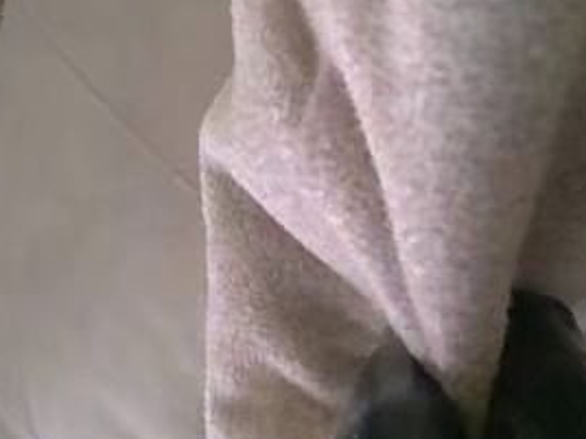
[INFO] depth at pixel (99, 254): 22.7 in.
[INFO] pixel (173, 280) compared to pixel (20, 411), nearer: Pixel (173, 280).
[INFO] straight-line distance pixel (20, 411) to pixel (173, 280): 8.8 in.
